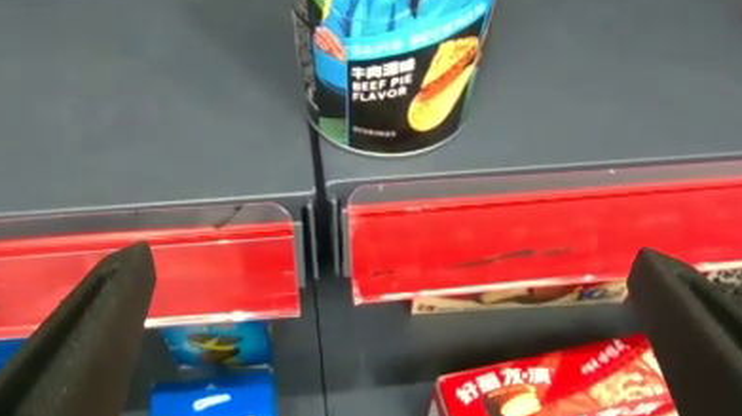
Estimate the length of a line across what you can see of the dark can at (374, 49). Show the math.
Physical span ≈ 6.0 cm
Edge pixels: (298, 49), (482, 49)
Span in pixels = 482 - 298 = 184 px
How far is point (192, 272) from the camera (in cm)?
23.0
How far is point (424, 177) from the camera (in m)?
0.221
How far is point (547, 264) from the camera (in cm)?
24.5
